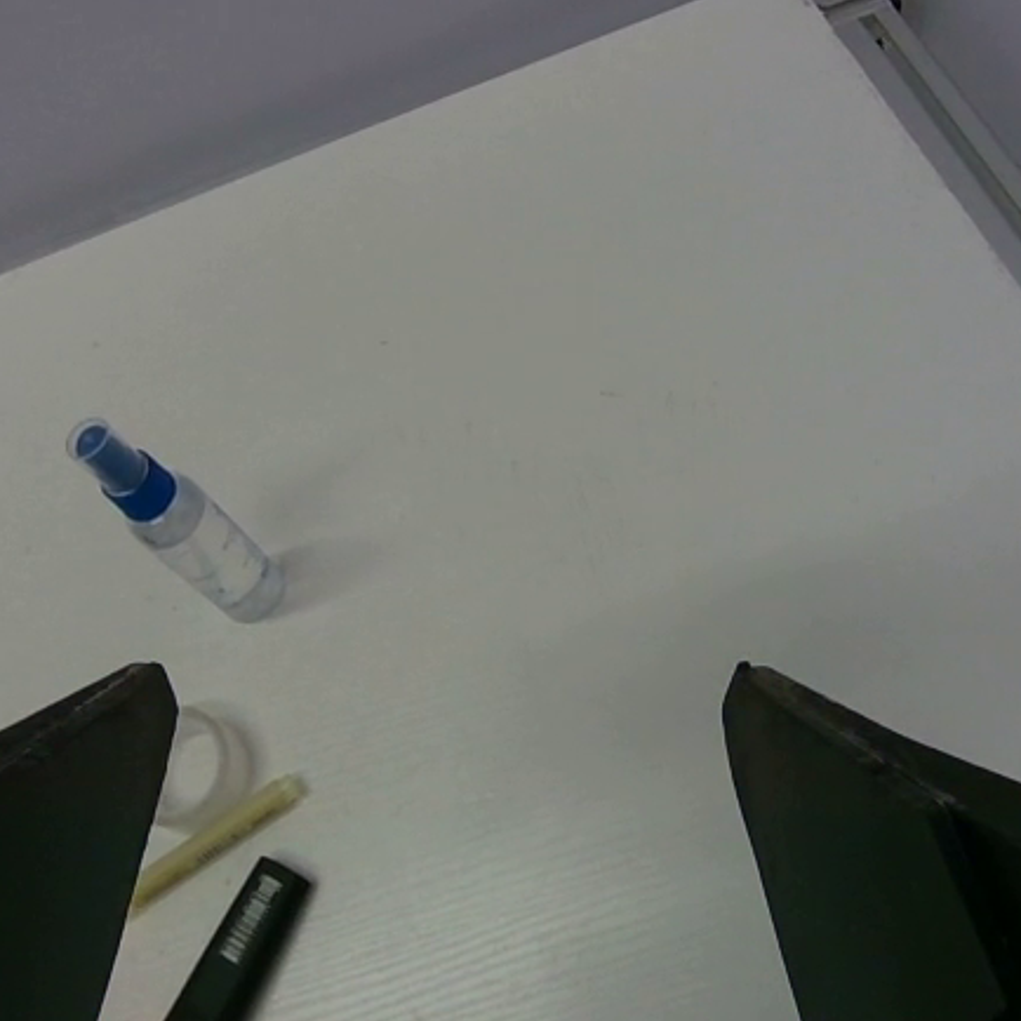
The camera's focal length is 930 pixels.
For someone looking through this camera's viewfinder, is the tape roll on their right or left?
Left
Using screen coordinates where y increases downward, is the dy needed to move a cursor from the blue-capped bottle at [179, 518] to the tape roll positive or negative?
Positive
If you convert top-origin pixel y to y-up coordinates using y' = height - y, which has the smaller y', the blue-capped bottle at [179, 518] or the tape roll?
The tape roll
